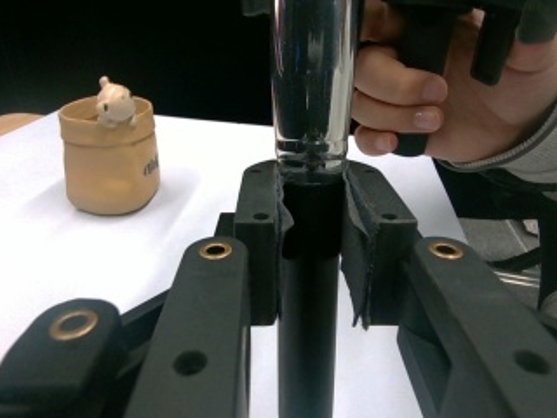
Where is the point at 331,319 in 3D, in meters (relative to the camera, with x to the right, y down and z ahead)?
(0.015, 0.031, 0.105)

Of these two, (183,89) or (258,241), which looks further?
(183,89)

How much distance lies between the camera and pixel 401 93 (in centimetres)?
18.8

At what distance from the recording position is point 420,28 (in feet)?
0.615

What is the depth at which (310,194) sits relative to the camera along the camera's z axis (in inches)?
3.71

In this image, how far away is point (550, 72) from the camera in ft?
0.613

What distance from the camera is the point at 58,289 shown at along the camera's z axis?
0.790ft

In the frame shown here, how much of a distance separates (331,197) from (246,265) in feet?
0.111

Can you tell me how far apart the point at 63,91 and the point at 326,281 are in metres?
1.141

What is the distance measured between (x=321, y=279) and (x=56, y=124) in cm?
51.0

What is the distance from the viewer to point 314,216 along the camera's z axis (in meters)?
0.097

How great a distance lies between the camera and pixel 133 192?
1.010 ft

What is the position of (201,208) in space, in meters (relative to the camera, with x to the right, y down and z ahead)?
(-0.068, -0.001, 0.335)

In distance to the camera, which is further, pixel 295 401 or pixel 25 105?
pixel 25 105

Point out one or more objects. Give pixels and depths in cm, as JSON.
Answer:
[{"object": "brush", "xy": [310, 105], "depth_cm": 8.7}, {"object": "small pot", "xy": [108, 157], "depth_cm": 29.0}]

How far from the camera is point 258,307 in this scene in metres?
0.082

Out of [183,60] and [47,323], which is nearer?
[47,323]

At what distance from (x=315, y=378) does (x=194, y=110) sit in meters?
0.836
